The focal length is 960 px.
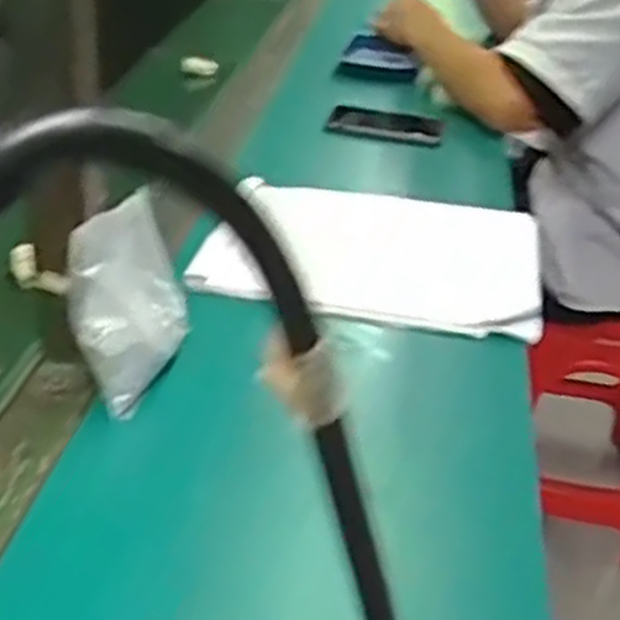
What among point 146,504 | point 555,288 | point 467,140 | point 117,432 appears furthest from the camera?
point 555,288

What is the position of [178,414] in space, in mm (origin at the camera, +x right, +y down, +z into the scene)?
(-90, 71, 664)

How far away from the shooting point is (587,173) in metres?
1.263

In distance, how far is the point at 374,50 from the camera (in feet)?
4.499

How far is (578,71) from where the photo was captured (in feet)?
3.821

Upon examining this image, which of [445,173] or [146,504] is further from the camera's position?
[445,173]

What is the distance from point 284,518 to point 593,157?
0.862m

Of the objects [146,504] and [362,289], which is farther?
[362,289]

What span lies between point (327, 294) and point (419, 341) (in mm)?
290

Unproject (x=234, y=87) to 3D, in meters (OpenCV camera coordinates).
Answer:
(-0.103, -0.301, 1.303)

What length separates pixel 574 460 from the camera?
1.807 metres

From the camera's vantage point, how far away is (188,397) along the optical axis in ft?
2.202

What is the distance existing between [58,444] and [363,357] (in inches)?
9.34

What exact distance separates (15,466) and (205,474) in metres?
0.115

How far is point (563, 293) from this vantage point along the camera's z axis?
142.1 centimetres

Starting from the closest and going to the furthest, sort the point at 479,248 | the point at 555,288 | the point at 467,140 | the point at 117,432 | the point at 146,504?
the point at 146,504, the point at 117,432, the point at 479,248, the point at 467,140, the point at 555,288

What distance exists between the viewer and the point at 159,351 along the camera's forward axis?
673 millimetres

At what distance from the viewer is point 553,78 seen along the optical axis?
1.141m

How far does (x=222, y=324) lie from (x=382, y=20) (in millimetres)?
786

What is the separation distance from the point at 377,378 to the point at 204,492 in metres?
0.184

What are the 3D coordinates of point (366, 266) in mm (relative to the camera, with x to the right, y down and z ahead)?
(59, -46, 1010)

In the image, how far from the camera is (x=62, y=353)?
68.8 centimetres
